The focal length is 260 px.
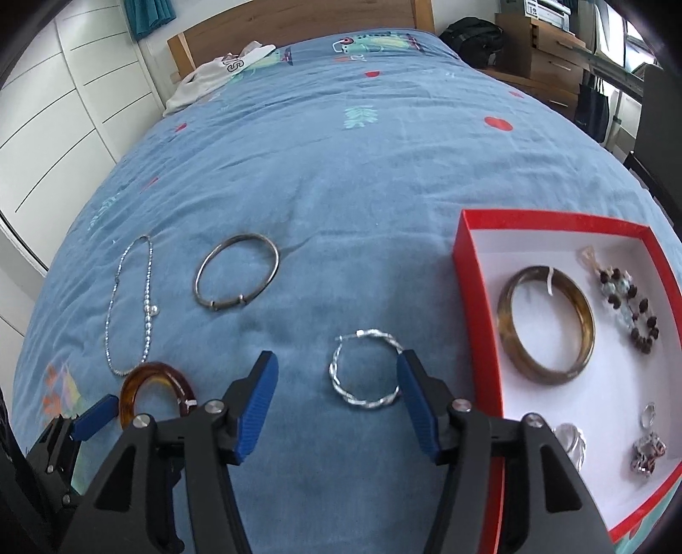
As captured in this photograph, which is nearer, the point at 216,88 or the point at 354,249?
the point at 354,249

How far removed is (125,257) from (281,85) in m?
0.61

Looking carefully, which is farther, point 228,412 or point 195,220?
point 195,220

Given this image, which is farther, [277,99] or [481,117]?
[277,99]

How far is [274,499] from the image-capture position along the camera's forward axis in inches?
3.80

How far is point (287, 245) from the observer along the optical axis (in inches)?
7.07

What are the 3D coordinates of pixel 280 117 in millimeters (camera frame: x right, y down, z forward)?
(-91, -271, 350)

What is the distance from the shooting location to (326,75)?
0.52 m

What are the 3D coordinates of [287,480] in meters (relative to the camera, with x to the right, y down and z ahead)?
(-0.025, 0.095, 0.101)

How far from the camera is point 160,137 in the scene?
0.55 meters

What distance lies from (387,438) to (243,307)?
0.375 feet

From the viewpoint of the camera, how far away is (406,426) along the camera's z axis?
106 millimetres

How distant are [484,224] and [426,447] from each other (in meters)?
0.12

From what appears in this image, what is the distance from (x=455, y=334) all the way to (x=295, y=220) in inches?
5.40

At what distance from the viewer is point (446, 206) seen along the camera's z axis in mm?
176

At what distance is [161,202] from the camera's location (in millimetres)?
271

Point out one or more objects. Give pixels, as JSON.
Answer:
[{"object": "twisted silver hoop", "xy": [365, 370]}]

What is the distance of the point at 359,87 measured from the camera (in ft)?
1.31
